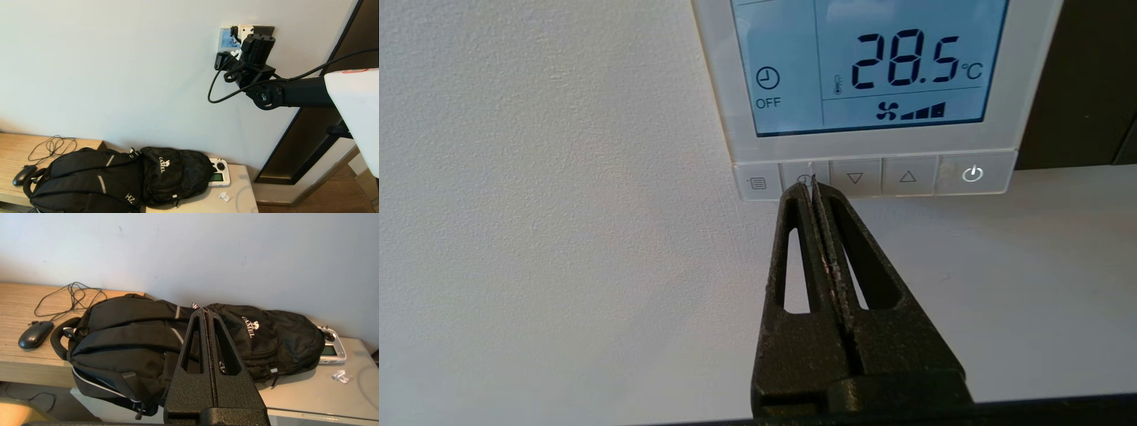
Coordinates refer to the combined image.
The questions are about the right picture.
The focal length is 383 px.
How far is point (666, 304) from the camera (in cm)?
19.6
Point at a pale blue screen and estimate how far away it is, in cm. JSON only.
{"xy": [794, 36], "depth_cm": 9.9}
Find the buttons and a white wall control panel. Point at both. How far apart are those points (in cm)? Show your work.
Buttons: pixel (906, 177), depth ~ 12.1 cm
White wall control panel: pixel (723, 89), depth ~ 11.0 cm
Difference across the image ~ 6.2 cm
Depth difference = 12.1 - 11.0 = 1.1 cm
Straight-line distance = sqrt(difference across the image**2 + depth difference**2) = sqrt(6.2**2 + 1.1**2) = 6.3 cm
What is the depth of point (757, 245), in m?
0.17
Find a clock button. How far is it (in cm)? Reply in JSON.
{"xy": [802, 176], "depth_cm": 12.5}
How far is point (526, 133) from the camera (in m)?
0.15
